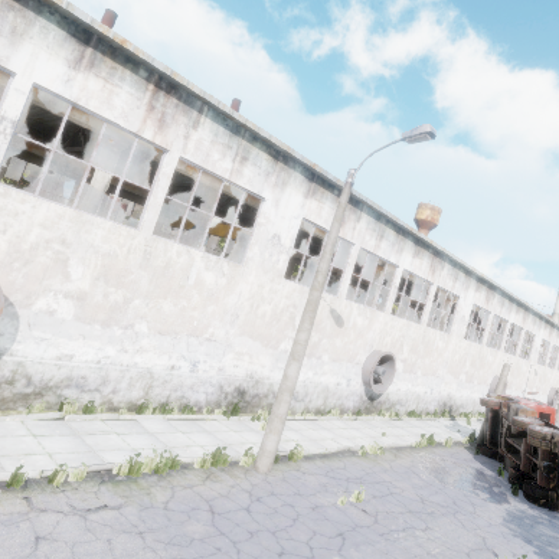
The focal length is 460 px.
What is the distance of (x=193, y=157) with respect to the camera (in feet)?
49.7

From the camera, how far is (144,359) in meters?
15.4

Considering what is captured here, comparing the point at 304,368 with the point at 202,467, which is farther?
the point at 304,368

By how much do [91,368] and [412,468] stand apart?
11.5 metres

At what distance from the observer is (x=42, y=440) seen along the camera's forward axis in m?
11.9

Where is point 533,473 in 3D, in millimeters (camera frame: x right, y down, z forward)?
(10389, 7897, 17760)

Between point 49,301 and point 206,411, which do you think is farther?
point 206,411

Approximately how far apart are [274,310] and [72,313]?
7287 mm

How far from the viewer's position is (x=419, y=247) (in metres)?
24.9

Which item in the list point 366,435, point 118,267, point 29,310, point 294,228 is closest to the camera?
point 29,310

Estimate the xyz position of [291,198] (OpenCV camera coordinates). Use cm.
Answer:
(59, -322, 1810)

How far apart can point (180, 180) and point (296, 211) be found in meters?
15.0

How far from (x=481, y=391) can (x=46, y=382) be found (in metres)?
30.8

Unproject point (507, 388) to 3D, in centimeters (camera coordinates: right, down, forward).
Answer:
(2012, 956, 3830)

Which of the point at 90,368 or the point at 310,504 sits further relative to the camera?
the point at 90,368

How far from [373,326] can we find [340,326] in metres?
2.65

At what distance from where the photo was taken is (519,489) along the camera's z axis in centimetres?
1778

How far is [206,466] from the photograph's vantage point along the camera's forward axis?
12460mm

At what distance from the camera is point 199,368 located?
662 inches

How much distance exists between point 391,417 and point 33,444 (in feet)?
59.4

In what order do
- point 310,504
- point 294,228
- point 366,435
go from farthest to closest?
point 366,435 → point 294,228 → point 310,504

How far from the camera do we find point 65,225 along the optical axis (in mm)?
13185

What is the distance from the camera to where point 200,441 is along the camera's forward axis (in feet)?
47.1
